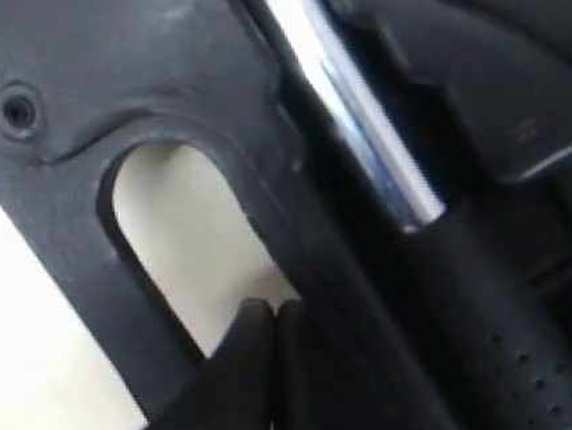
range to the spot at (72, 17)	9.6 cm
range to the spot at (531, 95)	10.0 cm
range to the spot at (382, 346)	10.9 cm
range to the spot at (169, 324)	10.8 cm
